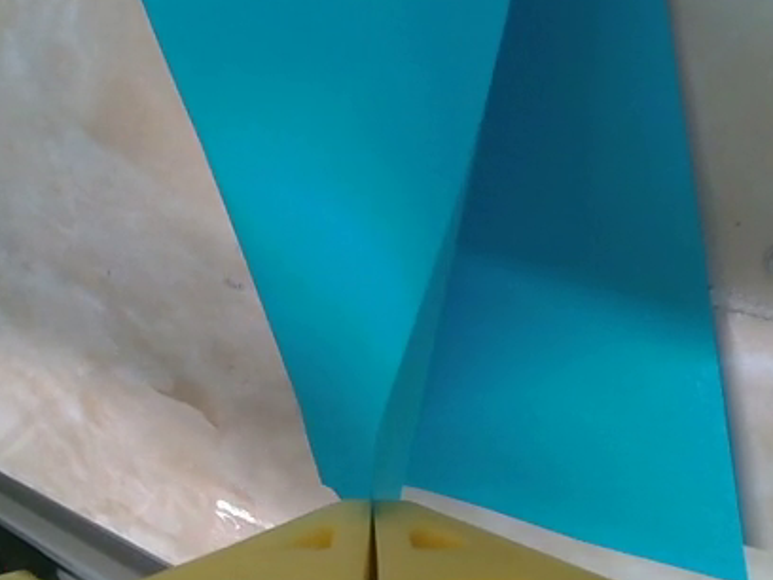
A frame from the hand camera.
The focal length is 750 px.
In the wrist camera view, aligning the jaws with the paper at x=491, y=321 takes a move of 2 cm to the right and 0 cm up.
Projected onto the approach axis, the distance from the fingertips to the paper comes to 4 cm.
